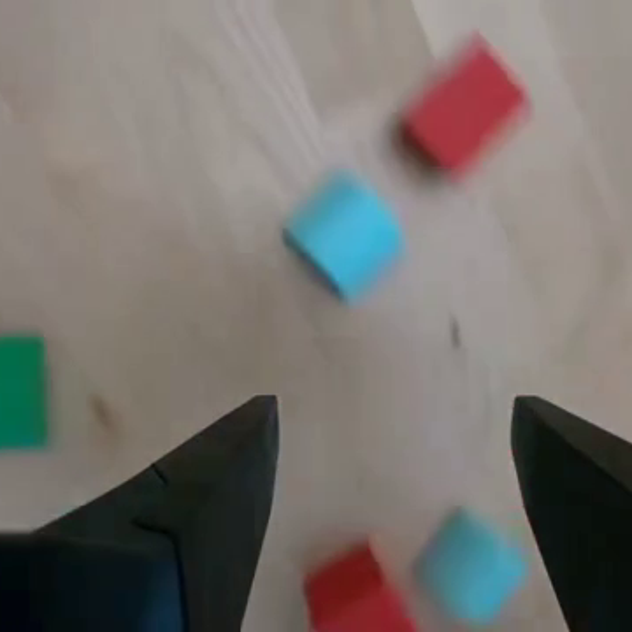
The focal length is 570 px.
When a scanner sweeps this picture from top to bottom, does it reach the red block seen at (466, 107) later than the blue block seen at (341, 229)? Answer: no
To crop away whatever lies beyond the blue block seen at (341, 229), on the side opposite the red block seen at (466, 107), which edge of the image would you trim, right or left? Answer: left
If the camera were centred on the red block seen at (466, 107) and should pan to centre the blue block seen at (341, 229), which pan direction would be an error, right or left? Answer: right
